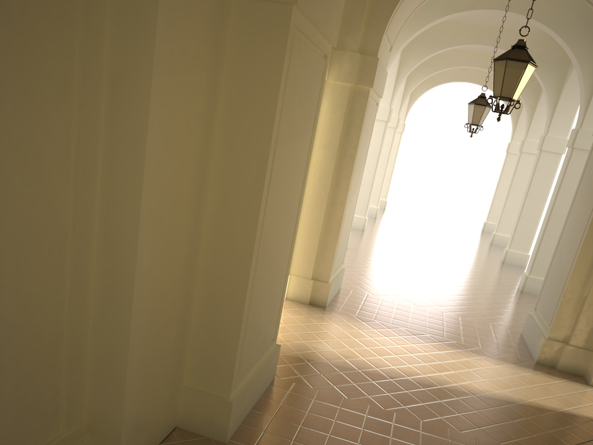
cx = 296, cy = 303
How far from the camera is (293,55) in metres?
3.81

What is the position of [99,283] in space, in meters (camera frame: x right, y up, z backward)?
(-1.31, 0.14, -3.38)

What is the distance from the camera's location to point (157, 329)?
380cm

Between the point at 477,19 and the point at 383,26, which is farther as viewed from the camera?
the point at 477,19

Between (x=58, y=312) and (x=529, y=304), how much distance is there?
10979 mm

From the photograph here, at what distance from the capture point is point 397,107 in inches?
770

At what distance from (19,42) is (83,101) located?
483 mm

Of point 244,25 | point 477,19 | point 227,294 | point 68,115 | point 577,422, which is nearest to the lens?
point 68,115

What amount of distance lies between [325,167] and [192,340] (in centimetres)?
462

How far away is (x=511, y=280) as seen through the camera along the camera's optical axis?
1401cm

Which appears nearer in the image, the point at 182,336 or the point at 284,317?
the point at 182,336

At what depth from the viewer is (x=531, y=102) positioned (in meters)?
18.4

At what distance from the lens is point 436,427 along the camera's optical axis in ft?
18.3

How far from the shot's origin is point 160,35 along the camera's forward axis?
2.88m

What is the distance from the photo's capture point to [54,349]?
10.6 ft

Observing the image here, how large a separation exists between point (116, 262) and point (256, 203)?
1215 millimetres

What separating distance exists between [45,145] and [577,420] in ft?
21.5

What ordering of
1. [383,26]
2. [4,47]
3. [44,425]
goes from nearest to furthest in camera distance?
[4,47], [44,425], [383,26]

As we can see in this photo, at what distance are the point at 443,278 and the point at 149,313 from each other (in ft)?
33.3

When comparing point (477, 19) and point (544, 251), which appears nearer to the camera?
point (544, 251)

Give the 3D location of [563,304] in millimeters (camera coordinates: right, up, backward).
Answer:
(4120, -16, -7835)

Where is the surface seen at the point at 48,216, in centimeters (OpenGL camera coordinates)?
(-140, 49, -288)

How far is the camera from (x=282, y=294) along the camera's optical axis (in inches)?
218
